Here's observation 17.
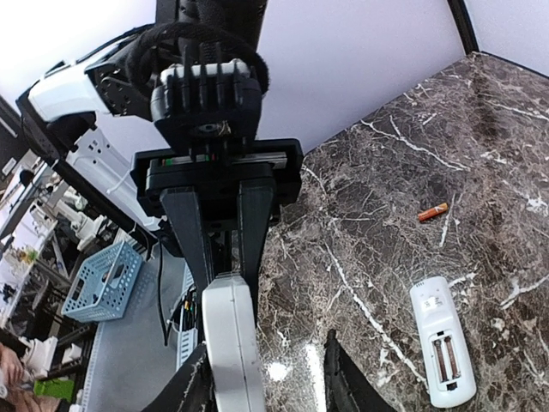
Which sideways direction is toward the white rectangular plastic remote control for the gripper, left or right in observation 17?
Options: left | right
right
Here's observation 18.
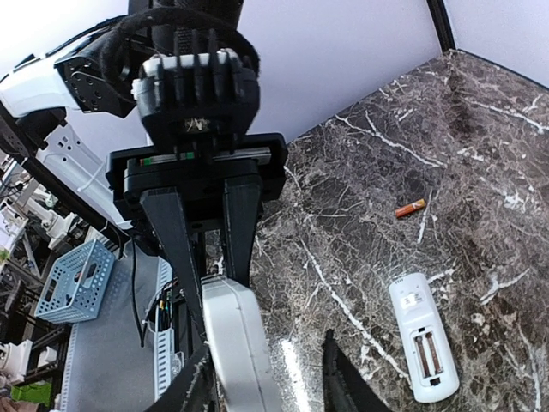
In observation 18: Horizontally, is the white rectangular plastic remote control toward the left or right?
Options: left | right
right
